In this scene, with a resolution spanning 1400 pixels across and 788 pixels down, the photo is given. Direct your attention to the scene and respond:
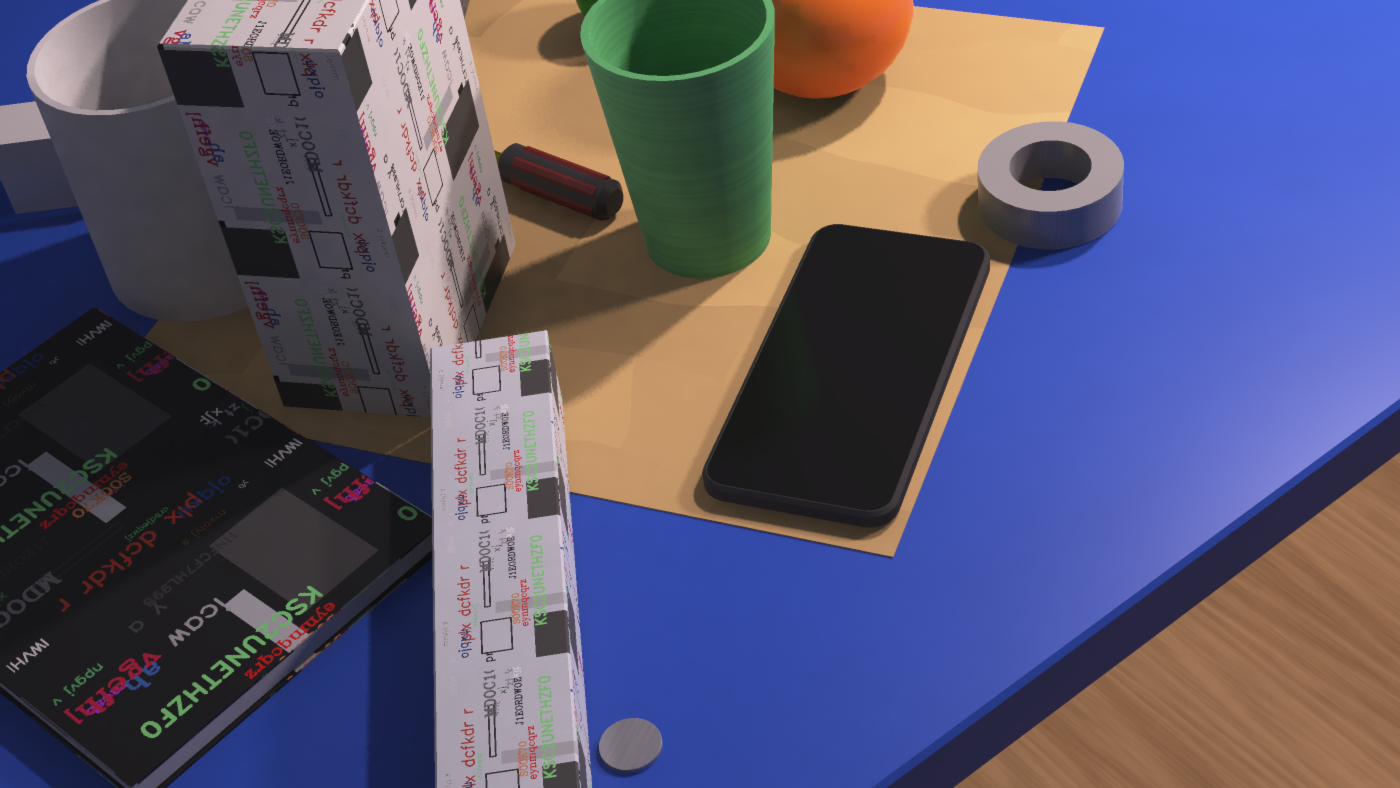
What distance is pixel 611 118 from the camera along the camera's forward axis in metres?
0.787

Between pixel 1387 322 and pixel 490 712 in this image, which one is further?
pixel 1387 322

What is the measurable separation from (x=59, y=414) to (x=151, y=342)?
4.7 centimetres

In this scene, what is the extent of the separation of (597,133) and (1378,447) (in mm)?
351

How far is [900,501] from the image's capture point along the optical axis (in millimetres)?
730

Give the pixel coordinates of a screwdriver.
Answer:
(560, 181)

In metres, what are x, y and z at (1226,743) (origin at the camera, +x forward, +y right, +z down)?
(1.680, 0.418, 0.278)

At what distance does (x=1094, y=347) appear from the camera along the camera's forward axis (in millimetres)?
780

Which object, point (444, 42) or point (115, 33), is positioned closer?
point (444, 42)

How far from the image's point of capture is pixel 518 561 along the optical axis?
0.687 metres

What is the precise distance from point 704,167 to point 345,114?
0.150 metres

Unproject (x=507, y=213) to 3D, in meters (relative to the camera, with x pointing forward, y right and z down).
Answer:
(0.847, -0.077, -0.072)

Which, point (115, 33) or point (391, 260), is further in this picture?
point (115, 33)

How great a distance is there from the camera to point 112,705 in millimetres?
696

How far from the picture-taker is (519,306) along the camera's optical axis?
2.734 ft

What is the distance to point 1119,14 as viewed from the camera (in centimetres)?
92.9

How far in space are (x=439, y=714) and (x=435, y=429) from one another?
0.125 m

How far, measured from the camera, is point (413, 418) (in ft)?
2.605
